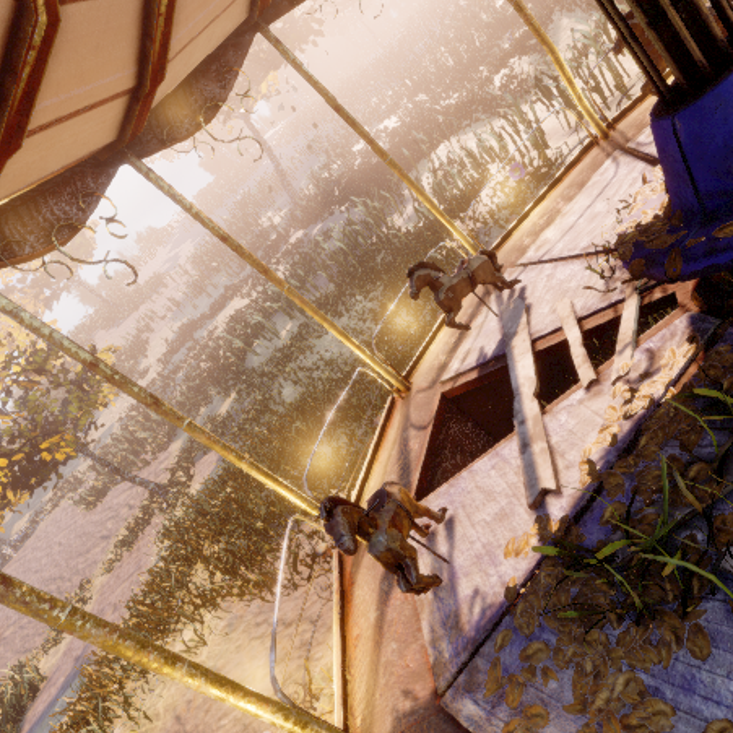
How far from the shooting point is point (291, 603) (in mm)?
6544

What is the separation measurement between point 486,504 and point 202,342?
2783 centimetres

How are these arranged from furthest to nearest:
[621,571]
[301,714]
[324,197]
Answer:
[324,197]
[301,714]
[621,571]

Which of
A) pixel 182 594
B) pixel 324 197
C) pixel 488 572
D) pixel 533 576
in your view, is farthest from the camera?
pixel 324 197

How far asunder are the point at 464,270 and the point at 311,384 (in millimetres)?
8287

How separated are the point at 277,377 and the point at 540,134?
8.96 metres

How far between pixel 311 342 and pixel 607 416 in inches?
459

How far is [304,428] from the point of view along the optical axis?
10.4 m

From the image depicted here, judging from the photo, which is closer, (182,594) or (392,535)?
(392,535)

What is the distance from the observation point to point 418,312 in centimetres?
1132

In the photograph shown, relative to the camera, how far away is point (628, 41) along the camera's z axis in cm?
257

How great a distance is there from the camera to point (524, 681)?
2.18 metres

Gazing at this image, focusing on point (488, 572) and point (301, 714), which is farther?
point (488, 572)

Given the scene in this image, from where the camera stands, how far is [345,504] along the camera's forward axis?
2.90 meters

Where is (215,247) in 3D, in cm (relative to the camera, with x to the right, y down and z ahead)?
(-1083, -849, 4080)

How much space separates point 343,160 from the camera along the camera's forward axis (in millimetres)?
33517

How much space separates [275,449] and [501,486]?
7.35 meters

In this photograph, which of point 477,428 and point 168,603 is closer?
point 477,428

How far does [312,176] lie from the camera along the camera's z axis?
35.4m

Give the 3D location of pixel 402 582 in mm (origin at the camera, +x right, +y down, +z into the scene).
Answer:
(207, 1212, 2794)

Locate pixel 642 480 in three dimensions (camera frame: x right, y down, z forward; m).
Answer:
(1.38, 0.57, 2.42)

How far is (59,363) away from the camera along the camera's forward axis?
1472 centimetres

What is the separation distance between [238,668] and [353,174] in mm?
26176
